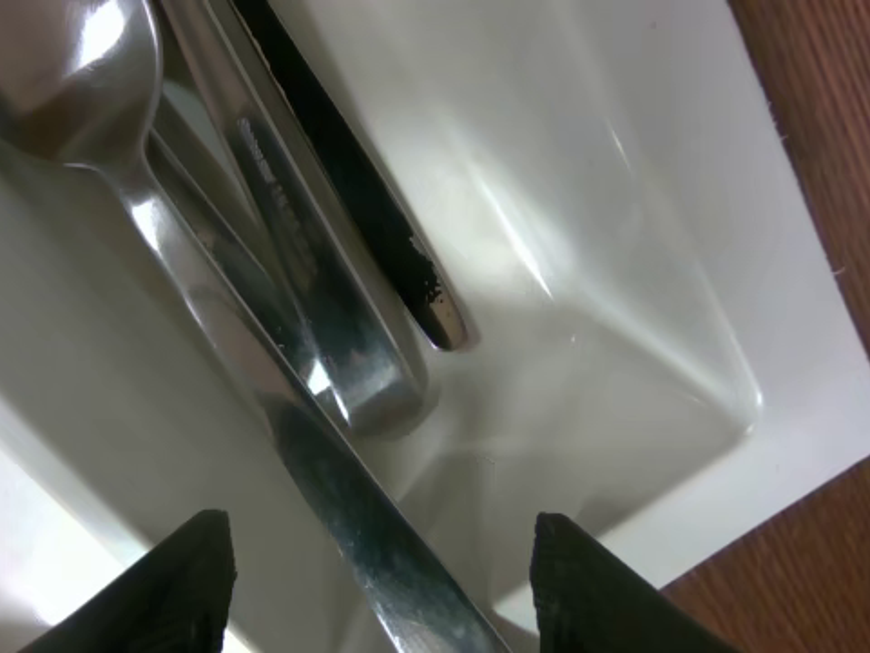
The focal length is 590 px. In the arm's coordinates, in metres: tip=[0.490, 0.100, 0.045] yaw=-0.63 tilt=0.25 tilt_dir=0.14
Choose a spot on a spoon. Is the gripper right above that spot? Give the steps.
Spoon: pixel (40, 66)
Spot straight below the gripper: (366, 512)
Offset right in the image ≈ -0.049 m
Offset up in the image ≈ 0.073 m
Image right, in the arm's axes = (cos(yaw), sin(yaw)) = (cos(-0.63), sin(-0.63)) = (0.808, -0.589)
Image up, in the arm's axes = (-sin(yaw), cos(yaw)) = (0.589, 0.808)
Move = offset right × image right + offset up × image up = -0.049 × (0.808, -0.589) + 0.073 × (0.589, 0.808) = (0.003, 0.088) m
New position = tip + move = (0.490, 0.100) + (0.003, 0.088) = (0.493, 0.188) m
Distance to move = √(0.003² + 0.088²) = 0.088 m
Lined up (within 0.02 m)? 0.088 ≥ 0.02, so no
